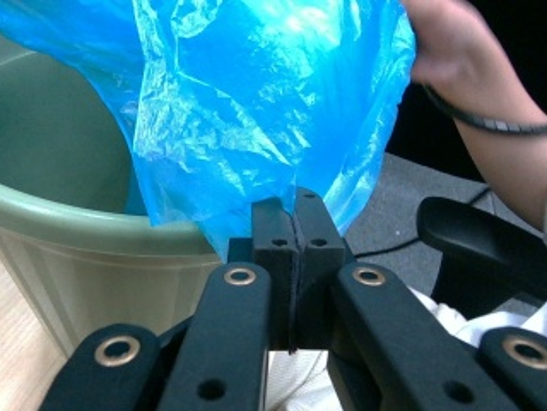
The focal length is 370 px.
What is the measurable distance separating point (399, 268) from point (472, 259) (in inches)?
33.73

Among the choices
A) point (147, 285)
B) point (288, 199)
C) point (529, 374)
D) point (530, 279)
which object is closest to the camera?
point (529, 374)

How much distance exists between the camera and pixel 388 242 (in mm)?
1314

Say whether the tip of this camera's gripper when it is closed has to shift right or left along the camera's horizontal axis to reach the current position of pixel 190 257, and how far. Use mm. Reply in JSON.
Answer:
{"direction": "left", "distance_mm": 27}

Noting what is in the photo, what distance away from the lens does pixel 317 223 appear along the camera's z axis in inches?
3.60

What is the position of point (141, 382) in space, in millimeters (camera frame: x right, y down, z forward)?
(-19, 25, 50)

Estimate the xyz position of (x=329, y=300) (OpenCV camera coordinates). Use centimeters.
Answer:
(1.2, 2.1, 8.1)

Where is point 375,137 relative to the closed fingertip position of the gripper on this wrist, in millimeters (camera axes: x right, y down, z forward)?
(38, -34, 34)

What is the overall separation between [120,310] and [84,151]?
148mm

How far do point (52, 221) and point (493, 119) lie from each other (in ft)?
1.292

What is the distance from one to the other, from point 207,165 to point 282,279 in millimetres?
40

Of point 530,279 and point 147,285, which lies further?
point 530,279

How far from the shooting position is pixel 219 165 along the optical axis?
10.3cm

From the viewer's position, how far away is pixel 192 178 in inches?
3.95

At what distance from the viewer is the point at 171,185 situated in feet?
0.325

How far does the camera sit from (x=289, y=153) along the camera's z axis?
0.118 m

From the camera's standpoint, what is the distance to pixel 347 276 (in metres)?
0.074

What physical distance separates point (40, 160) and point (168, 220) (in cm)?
18.4

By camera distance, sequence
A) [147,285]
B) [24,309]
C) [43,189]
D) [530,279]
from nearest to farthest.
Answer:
[147,285]
[43,189]
[24,309]
[530,279]

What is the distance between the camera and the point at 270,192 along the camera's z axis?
10.8 cm

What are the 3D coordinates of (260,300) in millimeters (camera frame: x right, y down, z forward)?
(-2, 17, 66)

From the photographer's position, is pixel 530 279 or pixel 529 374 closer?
pixel 529 374

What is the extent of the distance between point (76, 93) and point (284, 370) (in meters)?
0.283

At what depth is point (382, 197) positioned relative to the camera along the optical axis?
147.7 cm

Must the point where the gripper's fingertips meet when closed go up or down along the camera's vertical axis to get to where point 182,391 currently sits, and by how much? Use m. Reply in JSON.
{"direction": "down", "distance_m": 0.017}

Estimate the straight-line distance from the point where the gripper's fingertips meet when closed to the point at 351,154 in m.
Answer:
0.047

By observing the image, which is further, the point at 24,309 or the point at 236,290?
the point at 24,309
